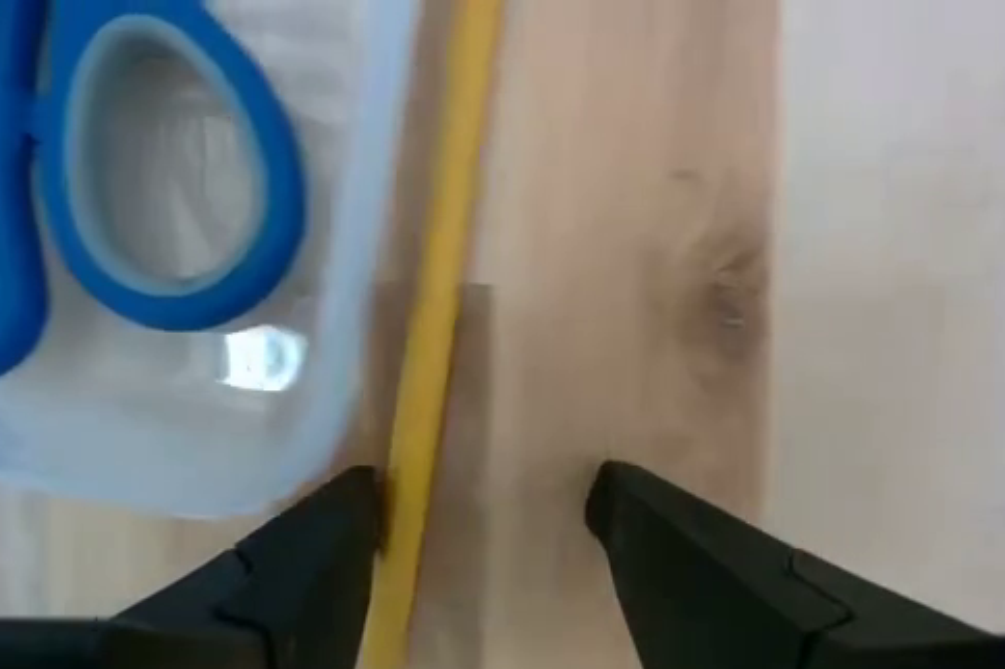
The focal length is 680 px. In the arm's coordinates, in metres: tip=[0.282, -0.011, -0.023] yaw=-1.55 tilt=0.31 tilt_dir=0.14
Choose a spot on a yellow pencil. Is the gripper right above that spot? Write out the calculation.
Yellow pencil: pixel (435, 335)
Going straight down, the gripper lands at: (496, 497)
Offset right in the picture ≈ -0.009 m
Offset up in the picture ≈ 0.026 m
Picture right, in the arm's axes = (cos(yaw), sin(yaw)) = (cos(-1.55), sin(-1.55)) = (0.021, -1.000)
Picture up, in the arm's axes = (-sin(yaw), cos(yaw)) = (1.000, 0.021)
Move = offset right × picture right + offset up × picture up = -0.009 × (0.021, -1.000) + 0.026 × (1.000, 0.021) = (0.026, 0.010) m
Target = tip + move = (0.282, -0.011) + (0.026, 0.010) = (0.308, -0.001) m
Distance to move = √(0.026² + 0.010²) = 0.028 m
Lined up (within 0.02 m)? 0.028 ≥ 0.02, so no
